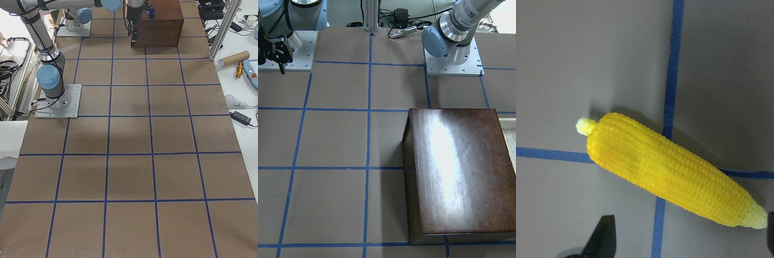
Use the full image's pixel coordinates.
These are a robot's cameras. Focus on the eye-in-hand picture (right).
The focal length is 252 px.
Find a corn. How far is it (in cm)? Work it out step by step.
Pixel: (669, 170)
Endpoints: (660, 196), (685, 149)
Apparent span = sqrt((685 - 660)^2 + (196 - 149)^2) = 53 px
Physical span ≈ 5.1 cm
Depth = focal length * physical span / apparent span = 252 * 5.1 / 53 = 24.2 cm
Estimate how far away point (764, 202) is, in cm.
28.2
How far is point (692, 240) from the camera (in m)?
0.293
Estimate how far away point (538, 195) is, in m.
0.289
